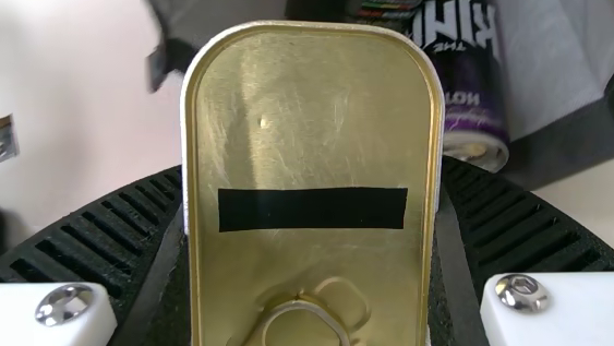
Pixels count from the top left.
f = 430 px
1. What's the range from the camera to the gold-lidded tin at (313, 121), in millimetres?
About 92 millimetres from the camera.
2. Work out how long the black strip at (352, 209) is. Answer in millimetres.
It measures roughly 40 millimetres.
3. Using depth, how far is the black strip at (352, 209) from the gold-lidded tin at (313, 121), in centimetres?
Best guess: 2.1 centimetres.
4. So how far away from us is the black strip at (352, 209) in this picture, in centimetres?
9.5 centimetres from the camera.
